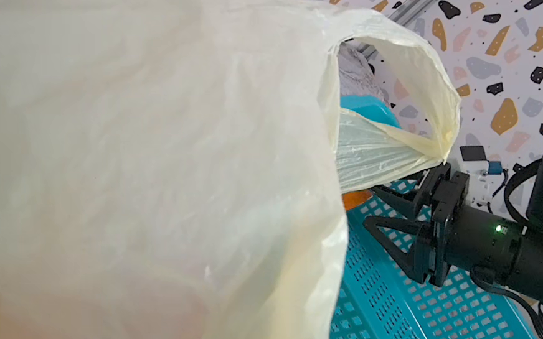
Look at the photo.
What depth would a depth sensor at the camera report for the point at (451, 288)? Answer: Maybe 51.3 cm.
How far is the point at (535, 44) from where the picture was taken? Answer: I'd say 74.5 cm.
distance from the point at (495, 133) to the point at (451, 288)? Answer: ~39.8 cm
